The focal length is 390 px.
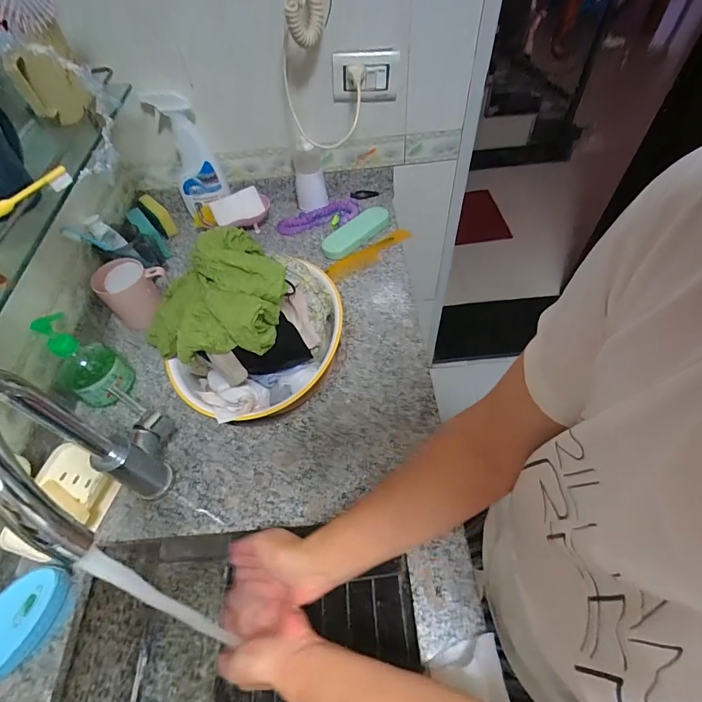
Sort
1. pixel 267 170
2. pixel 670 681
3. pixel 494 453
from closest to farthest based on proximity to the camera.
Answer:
pixel 670 681
pixel 494 453
pixel 267 170

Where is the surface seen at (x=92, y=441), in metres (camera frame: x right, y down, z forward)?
(-0.272, 0.095, 0.409)

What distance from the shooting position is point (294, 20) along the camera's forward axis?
0.549 meters

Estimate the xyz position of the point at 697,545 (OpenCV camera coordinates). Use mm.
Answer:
(149, 84, 167)

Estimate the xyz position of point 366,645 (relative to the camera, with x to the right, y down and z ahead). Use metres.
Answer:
(0.020, 0.369, 0.487)

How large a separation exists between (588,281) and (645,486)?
121 millimetres

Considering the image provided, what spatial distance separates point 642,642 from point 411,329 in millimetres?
514

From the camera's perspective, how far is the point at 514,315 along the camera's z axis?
1.673 metres

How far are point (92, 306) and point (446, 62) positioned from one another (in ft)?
2.488

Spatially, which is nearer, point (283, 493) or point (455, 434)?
point (455, 434)

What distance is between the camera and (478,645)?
0.399 metres

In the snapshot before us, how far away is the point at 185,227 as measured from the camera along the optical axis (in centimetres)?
86.8

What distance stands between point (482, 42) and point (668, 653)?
85.9 centimetres

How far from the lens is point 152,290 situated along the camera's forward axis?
66.6 cm

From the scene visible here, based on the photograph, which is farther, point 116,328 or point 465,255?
point 465,255

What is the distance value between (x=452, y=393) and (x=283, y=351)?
108.1 centimetres

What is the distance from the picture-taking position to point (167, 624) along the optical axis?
24.05 inches

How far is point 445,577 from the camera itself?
457 millimetres

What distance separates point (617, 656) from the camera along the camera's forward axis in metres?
0.207

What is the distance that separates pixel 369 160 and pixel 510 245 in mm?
1403

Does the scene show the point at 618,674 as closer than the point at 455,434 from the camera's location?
Yes

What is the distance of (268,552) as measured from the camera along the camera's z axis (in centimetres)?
39.9

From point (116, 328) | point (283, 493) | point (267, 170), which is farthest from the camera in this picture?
point (267, 170)
